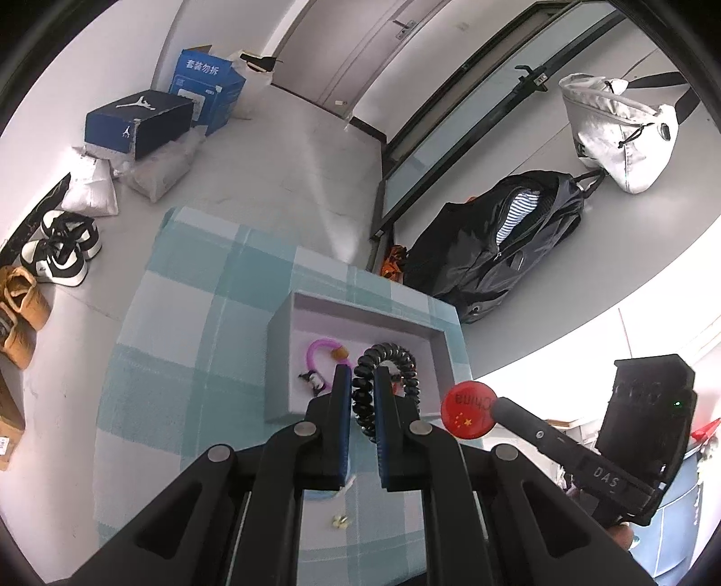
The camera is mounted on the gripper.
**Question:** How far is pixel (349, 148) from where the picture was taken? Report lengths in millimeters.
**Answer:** approximately 1643 mm

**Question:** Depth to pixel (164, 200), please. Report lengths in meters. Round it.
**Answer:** approximately 0.68 m

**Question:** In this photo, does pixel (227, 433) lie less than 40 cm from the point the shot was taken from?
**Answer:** yes

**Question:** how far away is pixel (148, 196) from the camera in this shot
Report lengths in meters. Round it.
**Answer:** approximately 0.62 m

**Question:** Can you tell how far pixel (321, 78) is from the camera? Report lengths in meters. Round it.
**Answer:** approximately 1.64 m

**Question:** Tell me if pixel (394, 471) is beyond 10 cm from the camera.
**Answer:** no

